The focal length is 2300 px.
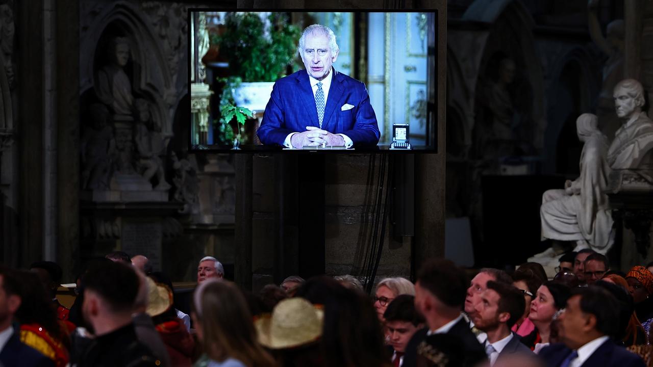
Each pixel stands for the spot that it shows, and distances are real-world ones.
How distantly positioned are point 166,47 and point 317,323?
18.7 metres

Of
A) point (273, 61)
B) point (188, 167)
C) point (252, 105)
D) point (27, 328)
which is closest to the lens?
point (27, 328)

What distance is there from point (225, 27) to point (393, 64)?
9.63m

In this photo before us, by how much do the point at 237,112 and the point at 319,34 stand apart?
93 cm

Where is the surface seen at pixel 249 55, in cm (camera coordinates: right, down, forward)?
(-62, -102, 1834)

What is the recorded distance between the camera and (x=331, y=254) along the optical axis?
1480 cm

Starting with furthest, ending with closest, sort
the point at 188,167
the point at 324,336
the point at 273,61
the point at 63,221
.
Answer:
the point at 188,167 → the point at 63,221 → the point at 273,61 → the point at 324,336

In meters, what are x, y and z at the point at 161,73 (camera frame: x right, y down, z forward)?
(-1.82, -1.22, 25.31)

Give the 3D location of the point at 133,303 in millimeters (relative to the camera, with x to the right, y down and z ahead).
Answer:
(-583, 361, 6940)

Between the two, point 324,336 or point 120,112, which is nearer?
point 324,336

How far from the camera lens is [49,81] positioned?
71.9ft

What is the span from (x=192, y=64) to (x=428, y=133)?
1639 millimetres

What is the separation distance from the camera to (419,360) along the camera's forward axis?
22.9 feet

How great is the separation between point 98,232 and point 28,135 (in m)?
2.55

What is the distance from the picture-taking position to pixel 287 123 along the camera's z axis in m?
13.8

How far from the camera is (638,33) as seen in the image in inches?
827

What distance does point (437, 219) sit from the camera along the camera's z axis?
49.7 feet

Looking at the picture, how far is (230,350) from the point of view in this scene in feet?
21.1

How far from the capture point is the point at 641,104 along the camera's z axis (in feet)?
63.2

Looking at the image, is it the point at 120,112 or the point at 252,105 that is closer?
the point at 252,105

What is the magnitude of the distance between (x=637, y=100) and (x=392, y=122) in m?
5.69

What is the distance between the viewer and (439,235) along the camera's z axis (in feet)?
49.6
